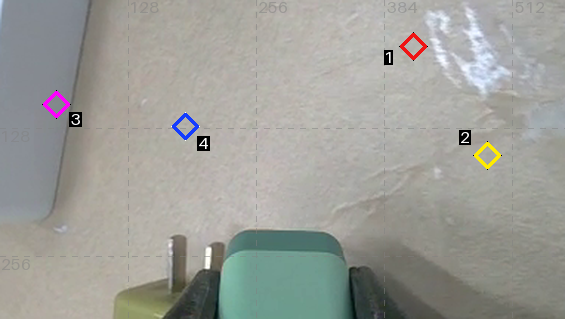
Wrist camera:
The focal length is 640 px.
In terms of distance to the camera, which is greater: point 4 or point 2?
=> point 4
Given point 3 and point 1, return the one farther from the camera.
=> point 3
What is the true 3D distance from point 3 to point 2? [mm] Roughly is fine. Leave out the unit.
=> 141
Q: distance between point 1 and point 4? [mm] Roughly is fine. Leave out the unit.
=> 74
